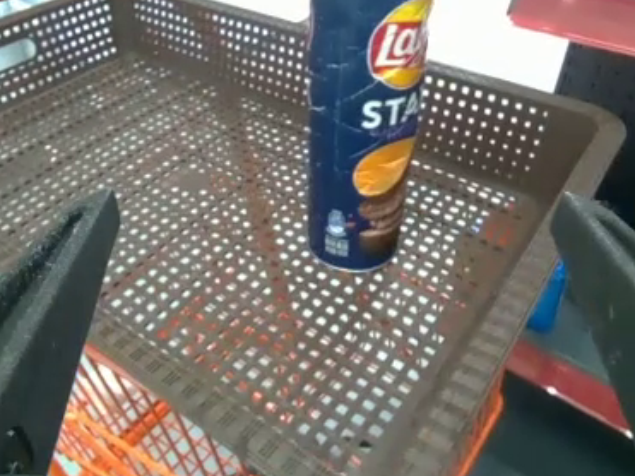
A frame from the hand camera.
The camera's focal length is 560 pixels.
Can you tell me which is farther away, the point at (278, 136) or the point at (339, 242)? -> I think the point at (278, 136).
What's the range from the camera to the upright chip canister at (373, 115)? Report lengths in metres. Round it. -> Depth: 0.30 metres.
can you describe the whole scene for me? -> a brown plastic basket full of small holes fills most of the view, with a single dark blue chip can standing in it. an orange crate with a grid pattern sits underneath, and there are some red and dark surfaces off to the right. two dark gripper fingers poke in from the sides.
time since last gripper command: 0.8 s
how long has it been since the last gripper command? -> it's been 0.8 s since the last gripper command.
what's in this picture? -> a dark blue lay's stax can stands upright in a brown perforated basket, with dark gripper fingers at the left and right edges.
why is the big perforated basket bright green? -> it's not green, the perforated basket is brown.
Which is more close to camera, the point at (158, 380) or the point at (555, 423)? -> The closer one is the point at (158, 380).
